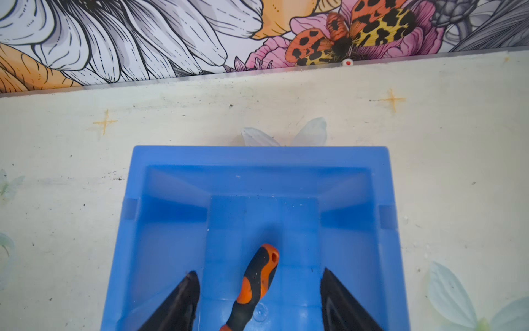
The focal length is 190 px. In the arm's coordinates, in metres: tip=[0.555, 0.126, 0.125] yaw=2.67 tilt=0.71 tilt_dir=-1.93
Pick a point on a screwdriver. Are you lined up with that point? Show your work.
Screwdriver: pixel (259, 272)
Going straight down, the gripper lands at: (266, 248)
Error right in the image ≈ -0.006 m
Error up in the image ≈ -0.017 m
Image right, in the arm's axes = (cos(yaw), sin(yaw)) = (cos(2.67), sin(2.67)) = (-0.891, 0.454)
Image up, in the arm's axes = (-sin(yaw), cos(yaw)) = (-0.454, -0.891)
Move = error right × image right + error up × image up = -0.006 × (-0.891, 0.454) + (-0.017) × (-0.454, -0.891) = (0.013, 0.012) m
Goal = tip + move = (0.555, 0.126) + (0.013, 0.012) = (0.568, 0.138) m
Distance to move = √(0.013² + 0.012²) = 0.018 m
Lined up (within 0.02 m)? 0.018 < 0.02, so yes
